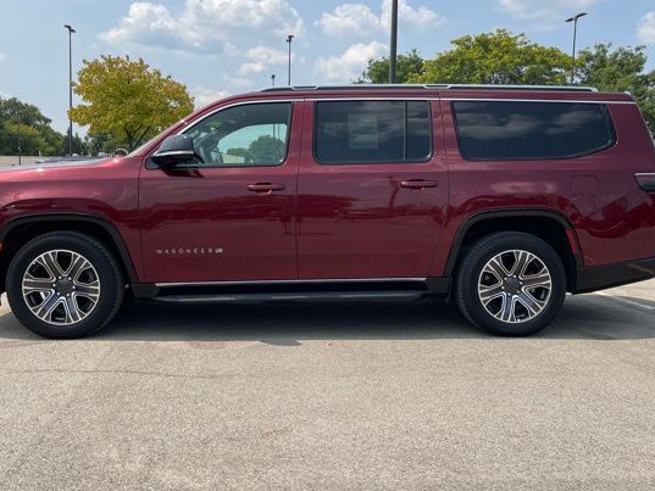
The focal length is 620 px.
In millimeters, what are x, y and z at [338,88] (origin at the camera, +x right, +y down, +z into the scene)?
(90, -1302, 5106)

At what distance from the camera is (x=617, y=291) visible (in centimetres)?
742

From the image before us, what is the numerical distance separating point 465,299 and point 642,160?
1874 millimetres

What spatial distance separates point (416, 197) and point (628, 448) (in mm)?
2433

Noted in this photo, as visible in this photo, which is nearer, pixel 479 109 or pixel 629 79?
pixel 479 109

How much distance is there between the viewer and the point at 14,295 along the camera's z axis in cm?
481

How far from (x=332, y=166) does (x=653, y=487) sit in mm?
3090

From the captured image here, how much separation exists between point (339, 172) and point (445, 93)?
3.79ft

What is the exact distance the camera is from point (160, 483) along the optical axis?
2684mm

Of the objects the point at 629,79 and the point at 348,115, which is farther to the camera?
the point at 629,79

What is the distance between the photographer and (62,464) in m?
2.83

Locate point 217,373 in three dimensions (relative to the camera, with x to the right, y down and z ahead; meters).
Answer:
(-0.73, 0.85, 4.11)

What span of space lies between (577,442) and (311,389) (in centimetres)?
152

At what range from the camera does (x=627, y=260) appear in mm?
5211

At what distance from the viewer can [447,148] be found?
5044 millimetres

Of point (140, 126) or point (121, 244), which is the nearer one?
point (121, 244)

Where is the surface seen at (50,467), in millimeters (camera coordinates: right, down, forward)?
(-1267, 1015, 2804)

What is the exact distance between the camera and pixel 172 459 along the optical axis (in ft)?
9.51

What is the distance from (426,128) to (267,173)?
135cm

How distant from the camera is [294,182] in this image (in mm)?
4858

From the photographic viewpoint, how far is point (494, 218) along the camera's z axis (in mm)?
5127
